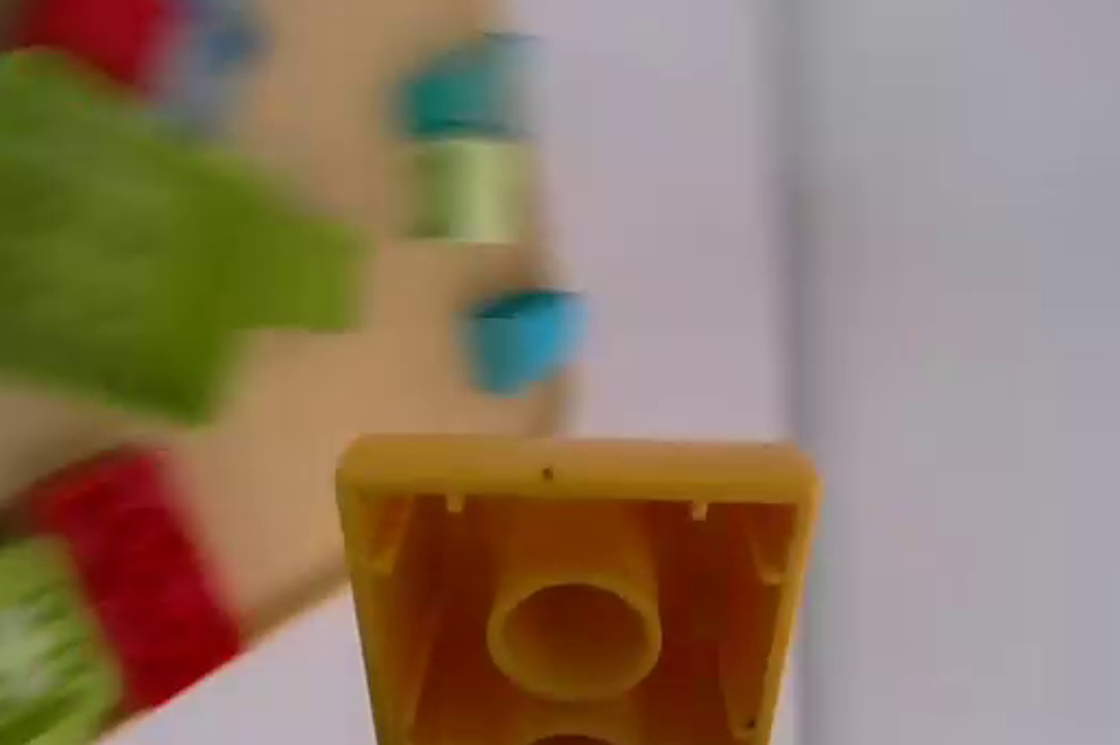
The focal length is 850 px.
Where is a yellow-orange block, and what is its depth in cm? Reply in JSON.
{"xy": [578, 482], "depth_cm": 6.1}
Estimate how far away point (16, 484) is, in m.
0.208
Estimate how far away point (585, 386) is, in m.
0.361
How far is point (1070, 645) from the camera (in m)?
0.460
